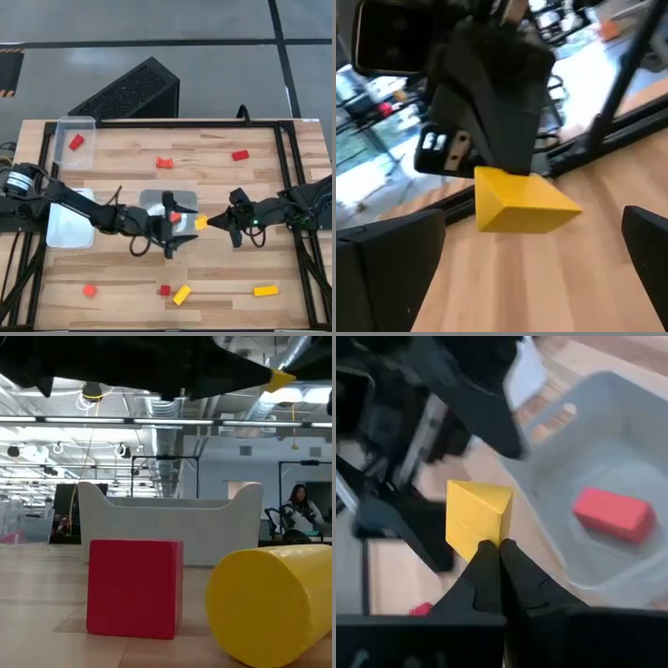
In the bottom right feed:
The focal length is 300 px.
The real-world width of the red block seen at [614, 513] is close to 3.6 cm.
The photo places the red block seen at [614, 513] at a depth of 25.8 cm.
